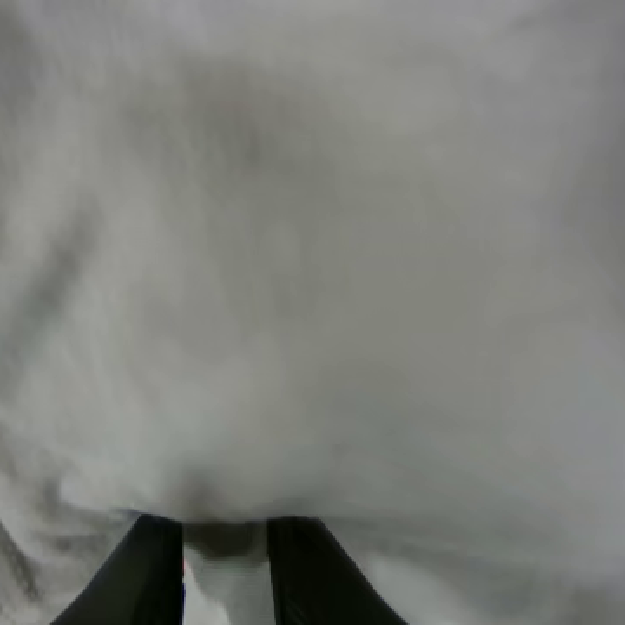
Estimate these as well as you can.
(1) in the cam frame, jaws up or down toward the white cloth @ (184, 259)
Solution: Up.
(2) How far sideways must you move the gripper to be aligned with the white cloth @ (184, 259)?
Solution: Left 0.8 cm.
(3) How far forward, along the gripper's axis, is the white cloth @ (184, 259) from the tips of the jaws?
Solution: 0.9 cm.
